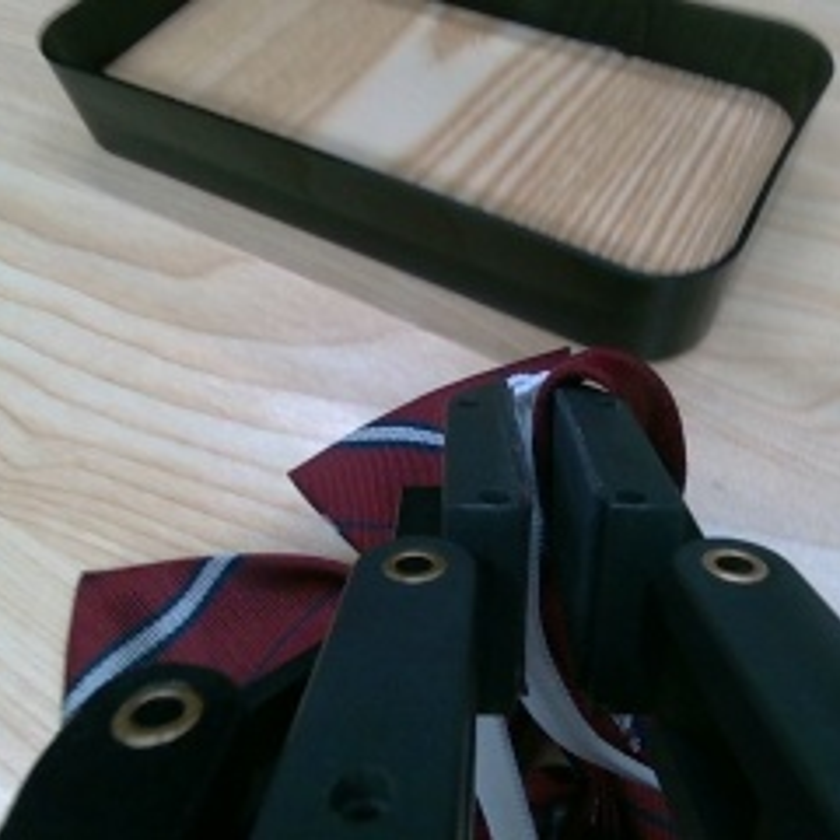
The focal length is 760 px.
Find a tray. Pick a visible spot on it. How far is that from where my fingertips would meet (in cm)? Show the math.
Where the fingertips would meet: pixel (528, 463), depth ~ 11.2 cm
Tray: pixel (575, 218), depth ~ 18.9 cm
Forward = object depth - fingertip depth = 18.9 - 11.2 = 7.7 cm
Right of the fingertips ~ 1.8 cm
Down from the fingertips ~ -5.6 cm
Straight-line distance = sqrt(forward**2 + right**2 + down**2) = sqrt(7.7**2 + 1.8**2 + (-5.6)**2) = 9.7 cm
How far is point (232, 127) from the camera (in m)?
0.186
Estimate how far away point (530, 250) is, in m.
0.162
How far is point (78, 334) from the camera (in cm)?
19.2
